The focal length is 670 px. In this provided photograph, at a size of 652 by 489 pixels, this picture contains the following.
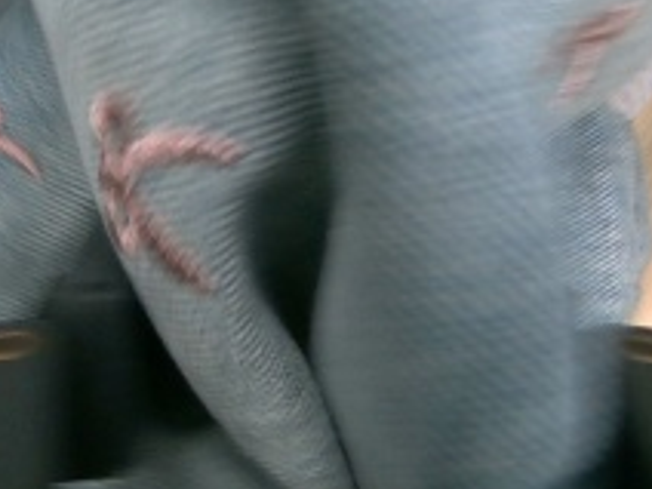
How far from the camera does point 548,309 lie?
0.069 meters

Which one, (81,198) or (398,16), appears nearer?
(398,16)

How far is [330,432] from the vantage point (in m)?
0.081

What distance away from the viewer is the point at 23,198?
92 millimetres

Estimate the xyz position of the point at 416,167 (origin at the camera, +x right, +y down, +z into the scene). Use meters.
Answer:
(0.008, -0.007, 0.066)

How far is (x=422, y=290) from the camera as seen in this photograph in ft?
0.222

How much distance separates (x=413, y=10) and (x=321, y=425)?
0.047 m

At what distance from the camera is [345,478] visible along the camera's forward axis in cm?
8.0

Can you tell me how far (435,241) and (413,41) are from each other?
0.019 meters

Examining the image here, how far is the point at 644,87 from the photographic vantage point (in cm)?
20.8

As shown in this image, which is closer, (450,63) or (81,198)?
(450,63)

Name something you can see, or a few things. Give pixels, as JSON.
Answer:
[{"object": "denim", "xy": [238, 103]}]

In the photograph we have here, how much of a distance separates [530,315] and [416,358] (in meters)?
0.012

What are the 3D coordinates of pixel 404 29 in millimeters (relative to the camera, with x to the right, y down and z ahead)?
(7, -20, 64)

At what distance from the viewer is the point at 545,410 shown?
6.9cm

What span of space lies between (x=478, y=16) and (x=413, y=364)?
1.36 inches

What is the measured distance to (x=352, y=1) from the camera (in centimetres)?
6.4
